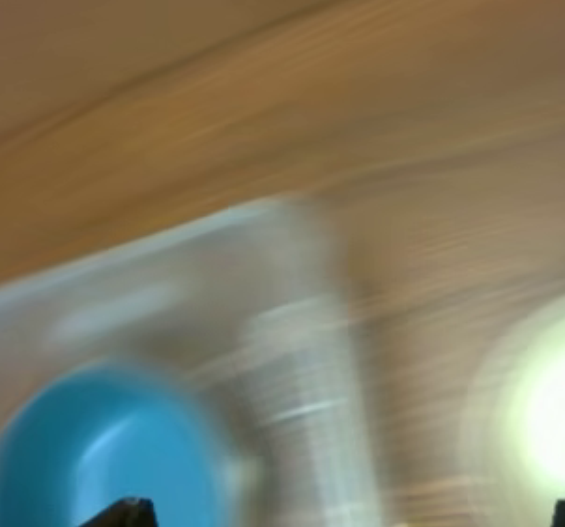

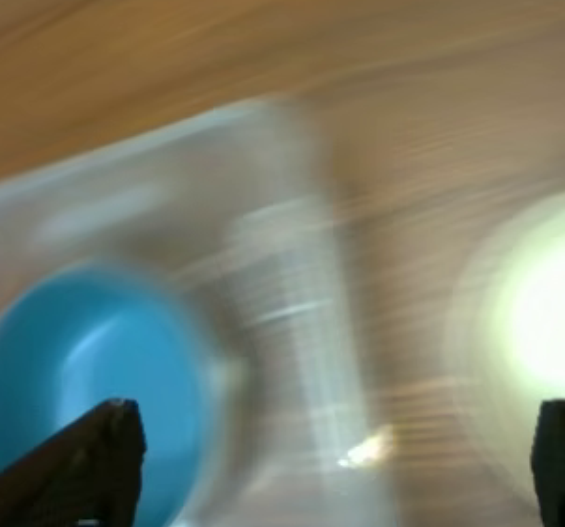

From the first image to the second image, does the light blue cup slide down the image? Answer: No
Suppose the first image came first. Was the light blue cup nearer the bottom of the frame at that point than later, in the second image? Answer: Yes
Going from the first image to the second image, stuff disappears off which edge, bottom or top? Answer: Top
